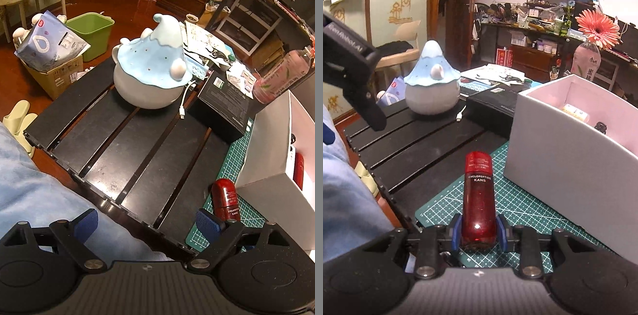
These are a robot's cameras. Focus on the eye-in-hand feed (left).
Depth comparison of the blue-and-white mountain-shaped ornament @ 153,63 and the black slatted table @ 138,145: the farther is the black slatted table.
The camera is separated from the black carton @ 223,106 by 27.9 cm.
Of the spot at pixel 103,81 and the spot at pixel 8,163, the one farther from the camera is the spot at pixel 103,81.
